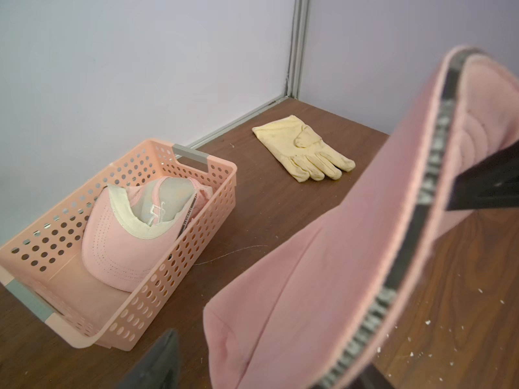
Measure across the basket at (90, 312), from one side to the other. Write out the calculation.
True size ≈ 22.1 cm
Edges: (76, 190), (181, 279)
Size in the image = √((181 - 76)² + (279 - 190)²) = 138 px
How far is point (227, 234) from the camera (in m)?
0.383
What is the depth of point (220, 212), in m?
0.370
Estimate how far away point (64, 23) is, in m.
0.314
